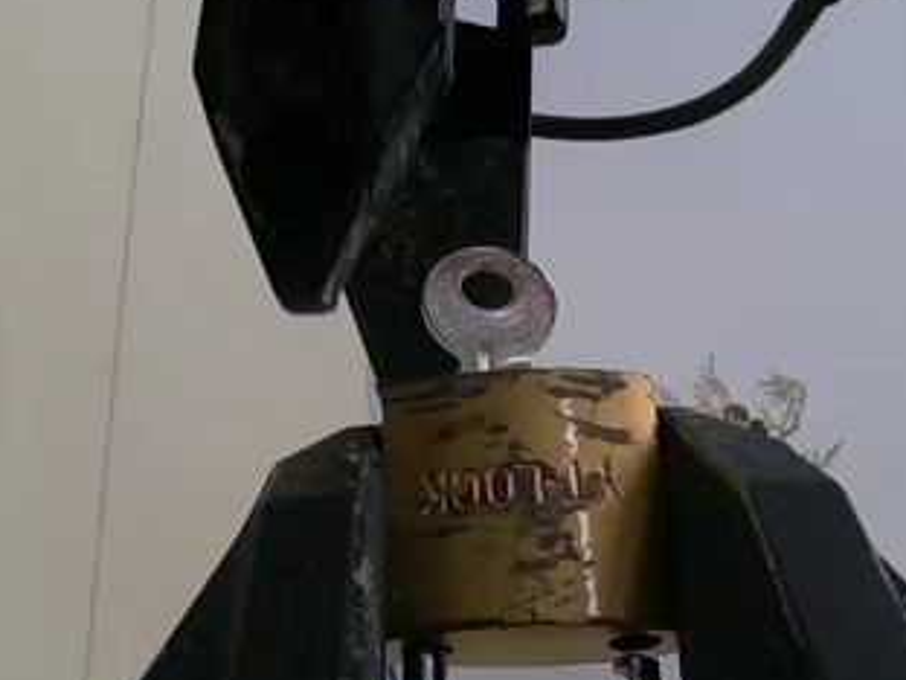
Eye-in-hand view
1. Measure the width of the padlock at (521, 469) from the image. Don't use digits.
two centimetres
